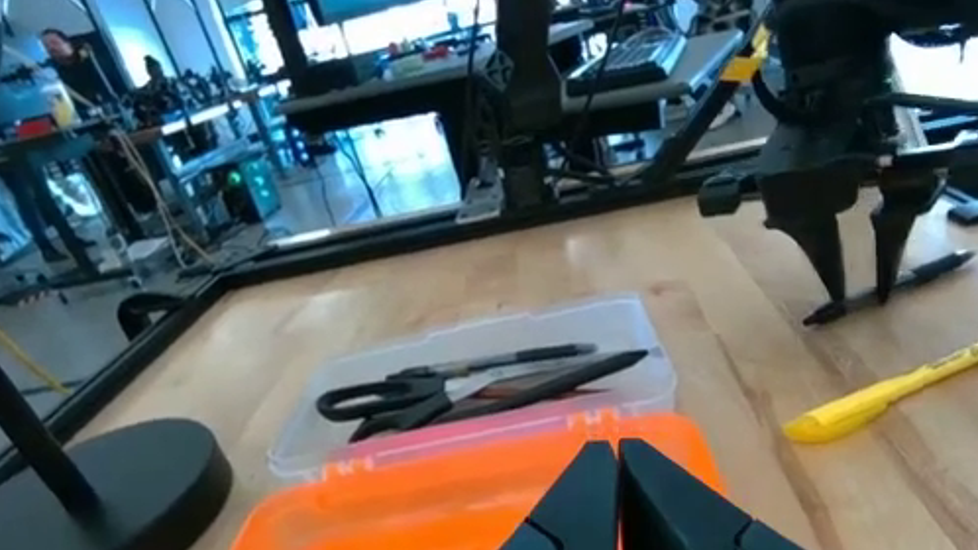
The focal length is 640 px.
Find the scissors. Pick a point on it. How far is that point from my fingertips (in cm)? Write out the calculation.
Where the fingertips would meet: pixel (610, 460), depth ≈ 11.0 cm
Scissors: pixel (409, 401), depth ≈ 39.4 cm
Forward = object depth − fingertip depth = 39.4 − 11.0 = 28.4 cm
Right of the fingertips ≈ -9.8 cm
Down from the fingertips ≈ 1.3 cm
Distance = √(forward² + right² + down²) = √(28.4² + (-9.8)² + 1.3²) = 30.1 cm
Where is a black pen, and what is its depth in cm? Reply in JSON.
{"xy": [920, 275], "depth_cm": 43.0}
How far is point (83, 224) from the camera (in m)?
3.806
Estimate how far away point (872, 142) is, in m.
0.338
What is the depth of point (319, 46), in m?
1.169
